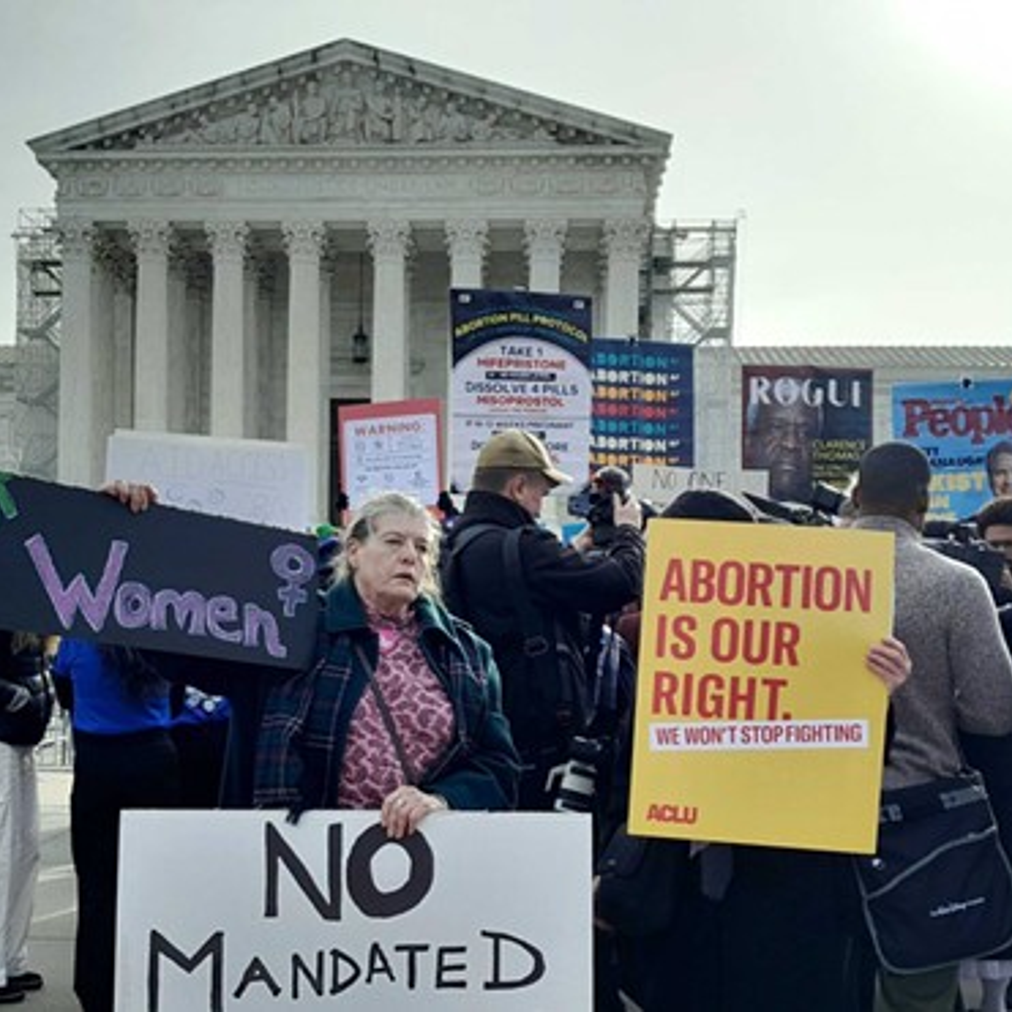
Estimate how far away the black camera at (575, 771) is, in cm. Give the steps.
Opposite edges: (584, 736), (569, 812)
Physical size ≈ 22.8 cm
Size in the image = √((584 - 569)² + (812 - 736)²) = 77 px
Focal length ≈ 1400 px
Distance = focal length · physical size / size in the image = 1400 · 22.8 / 77 = 414.5 cm
